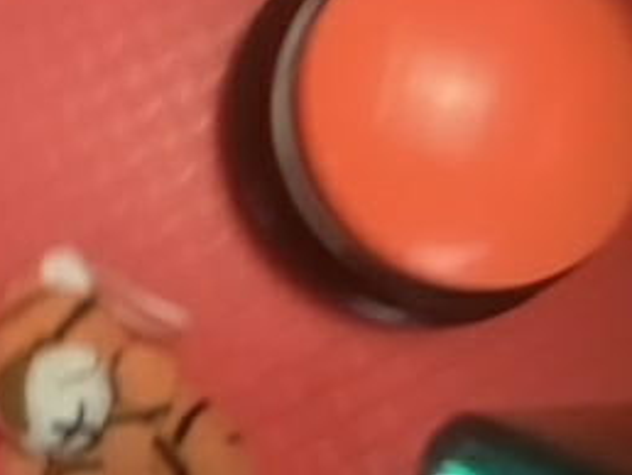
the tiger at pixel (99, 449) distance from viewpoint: 145 mm.
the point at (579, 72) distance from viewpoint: 163 mm.
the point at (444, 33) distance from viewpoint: 157 mm.
